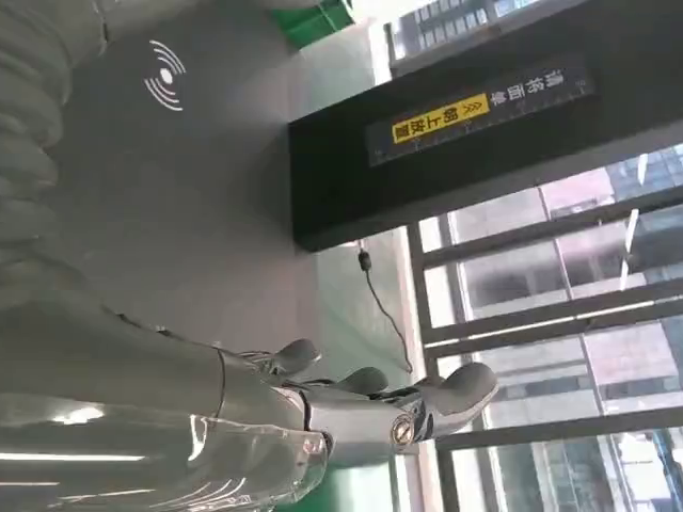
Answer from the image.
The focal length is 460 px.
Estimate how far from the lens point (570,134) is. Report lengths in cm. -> 34.6 centimeters.
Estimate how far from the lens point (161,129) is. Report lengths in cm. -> 31.8 centimeters.
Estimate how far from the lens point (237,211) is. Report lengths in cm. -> 37.3 centimeters.
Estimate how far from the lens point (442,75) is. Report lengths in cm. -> 42.0 centimeters.
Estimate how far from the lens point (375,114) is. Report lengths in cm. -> 44.2 centimeters.
